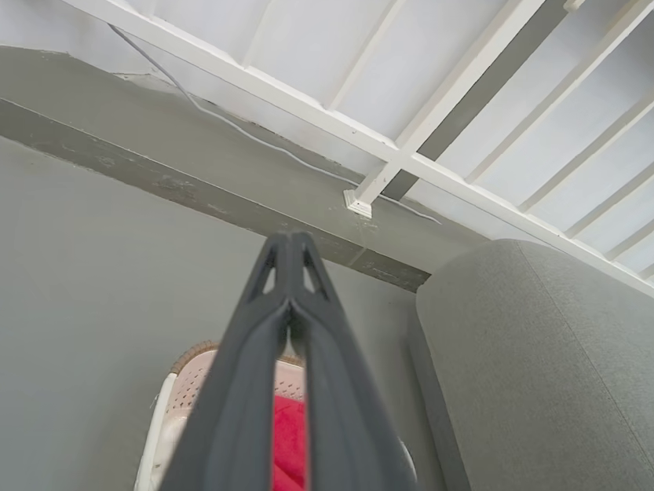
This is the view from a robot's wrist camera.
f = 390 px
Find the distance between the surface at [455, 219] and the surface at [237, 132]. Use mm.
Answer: 756 mm
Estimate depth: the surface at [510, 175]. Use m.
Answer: 1.163 m
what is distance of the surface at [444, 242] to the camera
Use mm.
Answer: 1124 mm
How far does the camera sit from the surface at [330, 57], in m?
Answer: 0.952 m
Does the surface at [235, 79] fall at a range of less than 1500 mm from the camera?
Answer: yes
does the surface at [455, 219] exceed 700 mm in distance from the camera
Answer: yes
